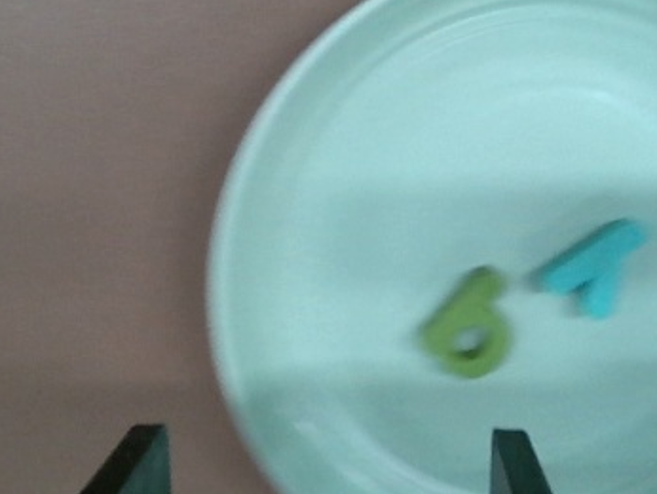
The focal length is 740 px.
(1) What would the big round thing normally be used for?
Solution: Serving or holding food
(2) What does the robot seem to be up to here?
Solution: Possibly picking up or placing small toy pieces
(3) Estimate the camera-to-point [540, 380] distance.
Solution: approx. 0.235m
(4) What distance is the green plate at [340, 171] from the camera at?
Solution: approx. 0.218m
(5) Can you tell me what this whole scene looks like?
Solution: A pale mint-green plate sits on a plain brownish surface and runs out of view on the right. On it lie two small pieces, a green one shaped like a 6 and a blue one that looks like a number or letter. The dark tips of the gripper poke in along the bottom edge, and the picture is a bit blurry.
